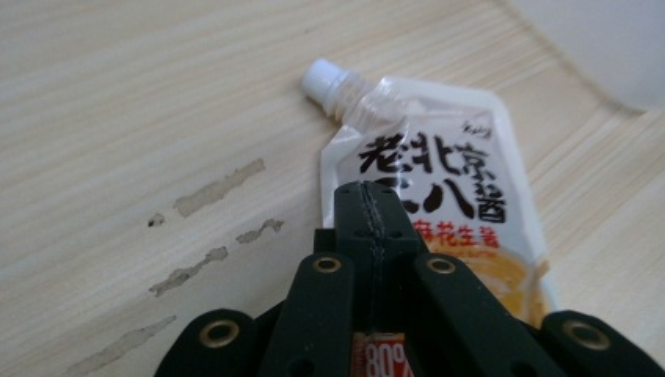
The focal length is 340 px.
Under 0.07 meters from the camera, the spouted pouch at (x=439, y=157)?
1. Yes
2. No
2.

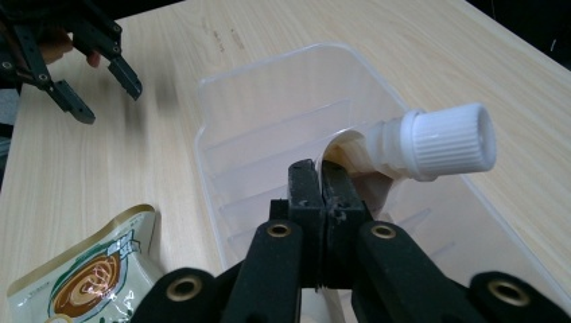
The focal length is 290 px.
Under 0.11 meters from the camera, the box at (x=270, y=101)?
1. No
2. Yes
1.

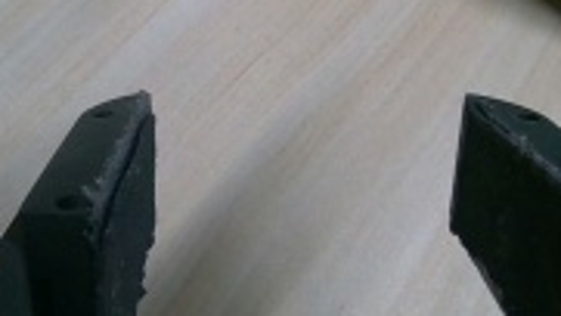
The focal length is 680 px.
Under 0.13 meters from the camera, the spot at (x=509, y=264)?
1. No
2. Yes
2.

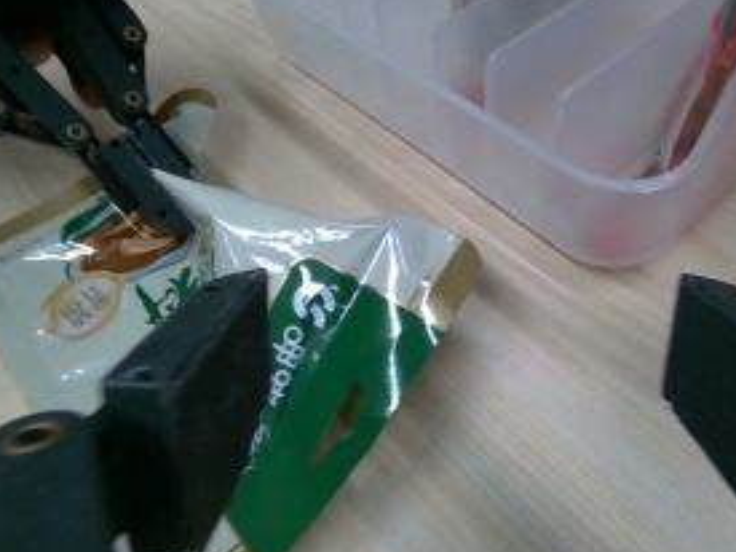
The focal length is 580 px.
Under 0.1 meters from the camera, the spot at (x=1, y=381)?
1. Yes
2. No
2.

